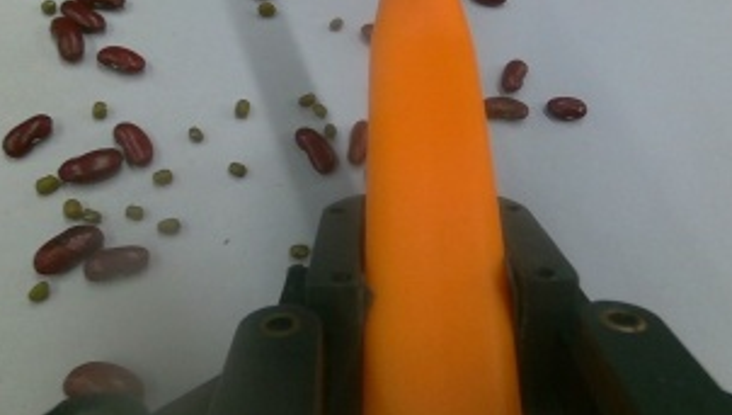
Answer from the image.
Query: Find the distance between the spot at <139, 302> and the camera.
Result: It's 136 millimeters away.
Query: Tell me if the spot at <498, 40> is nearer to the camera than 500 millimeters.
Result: yes
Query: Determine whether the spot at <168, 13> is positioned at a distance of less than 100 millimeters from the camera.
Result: no
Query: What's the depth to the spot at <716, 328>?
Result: The depth is 163 millimeters.
